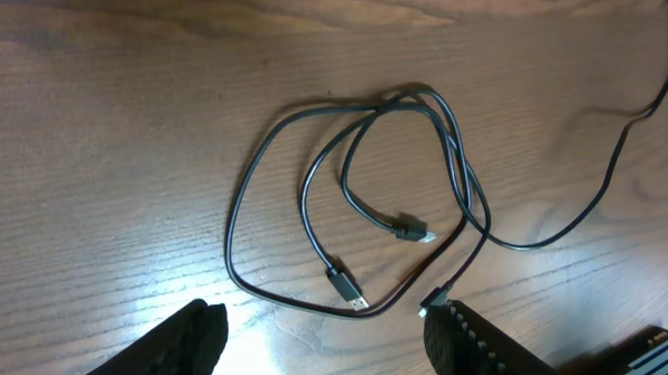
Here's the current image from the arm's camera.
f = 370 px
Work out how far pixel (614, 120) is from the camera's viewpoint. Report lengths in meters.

0.393 meters

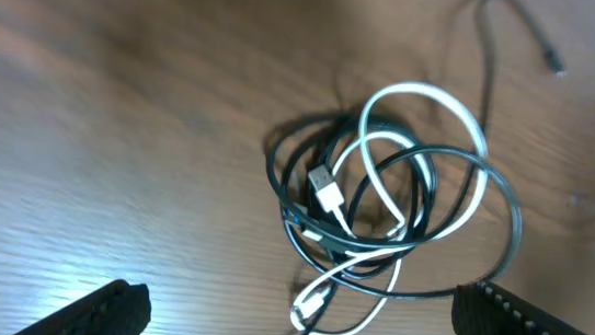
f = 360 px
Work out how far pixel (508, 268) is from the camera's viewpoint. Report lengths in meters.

0.338 meters

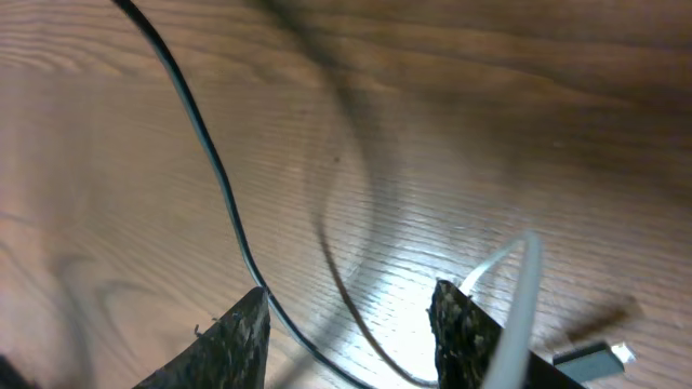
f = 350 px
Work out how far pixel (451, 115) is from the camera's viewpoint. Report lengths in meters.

0.175 meters

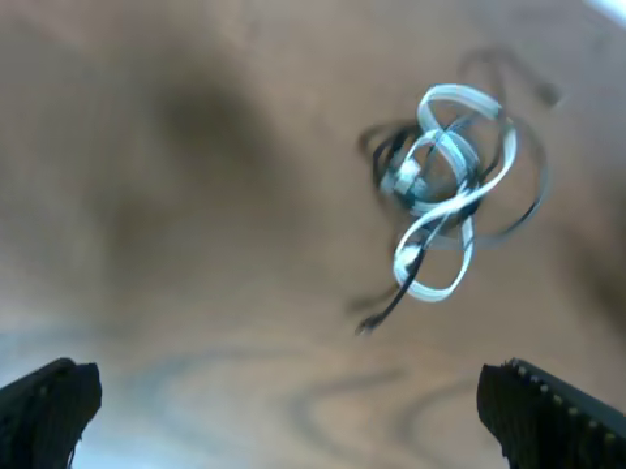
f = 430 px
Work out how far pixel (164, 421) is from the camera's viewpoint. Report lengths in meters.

0.268 meters

